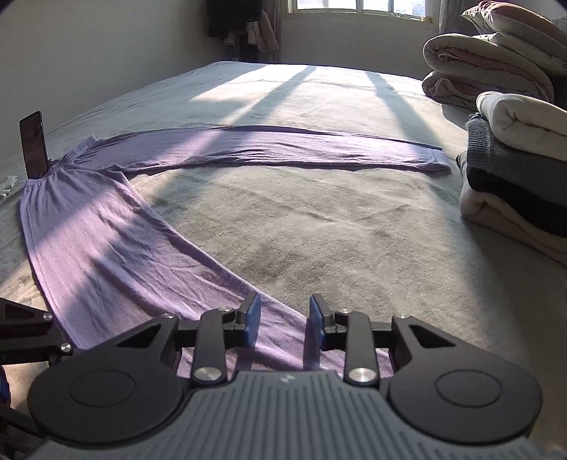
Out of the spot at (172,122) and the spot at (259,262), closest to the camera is the spot at (259,262).
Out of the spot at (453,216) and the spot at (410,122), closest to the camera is the spot at (453,216).
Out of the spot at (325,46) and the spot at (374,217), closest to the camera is the spot at (374,217).
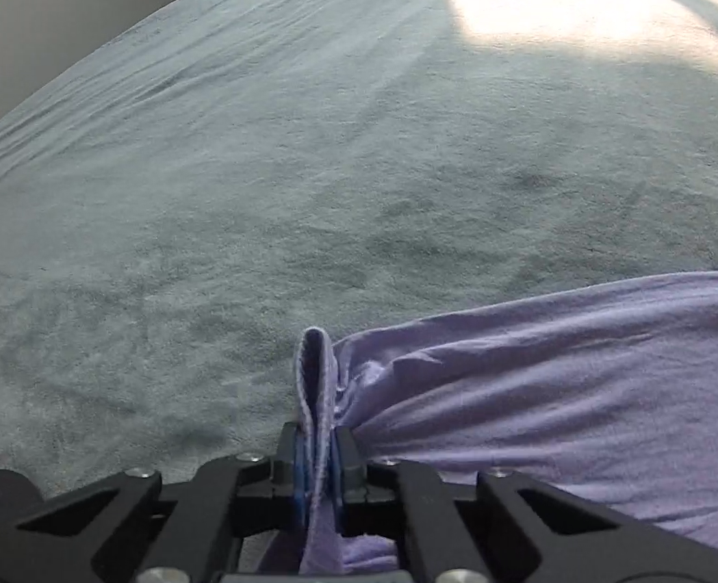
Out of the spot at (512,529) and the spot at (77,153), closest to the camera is the spot at (512,529).
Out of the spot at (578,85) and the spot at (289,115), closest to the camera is the spot at (578,85).
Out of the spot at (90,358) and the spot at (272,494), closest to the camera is the spot at (272,494).
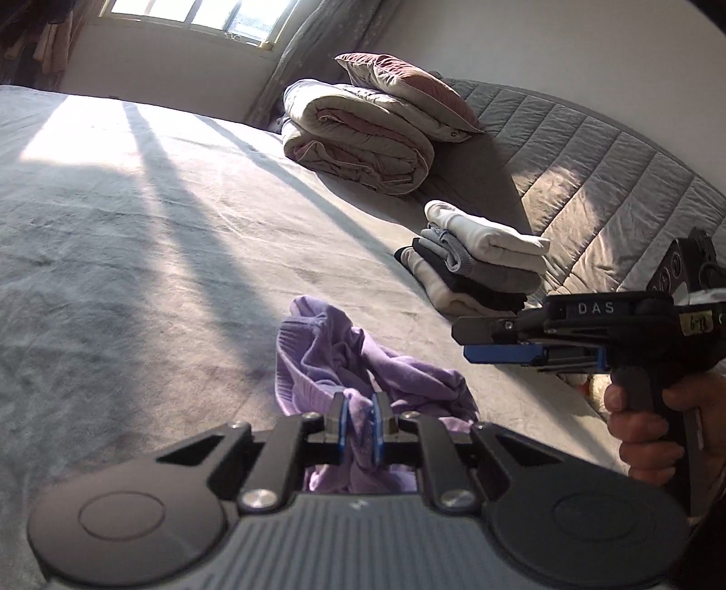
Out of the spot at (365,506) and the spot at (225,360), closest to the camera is the spot at (365,506).
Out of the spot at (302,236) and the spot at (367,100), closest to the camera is the spot at (302,236).
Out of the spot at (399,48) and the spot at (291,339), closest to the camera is the spot at (291,339).
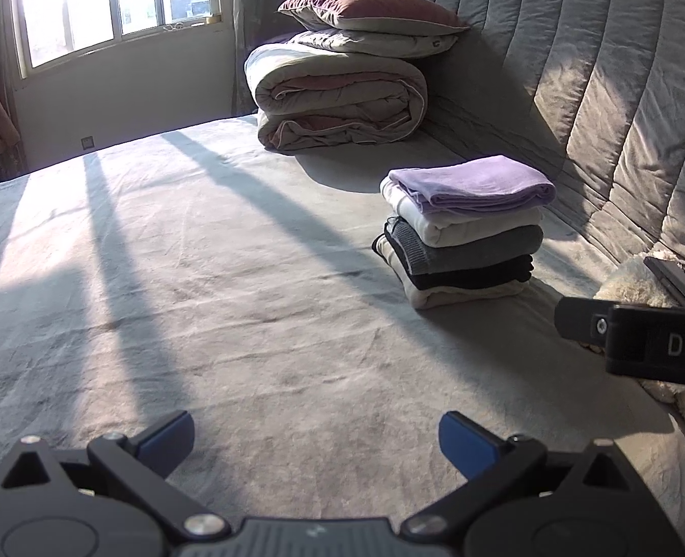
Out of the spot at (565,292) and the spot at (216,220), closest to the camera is the spot at (565,292).
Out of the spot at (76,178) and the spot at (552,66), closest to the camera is the spot at (552,66).
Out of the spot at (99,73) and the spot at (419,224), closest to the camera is the spot at (419,224).
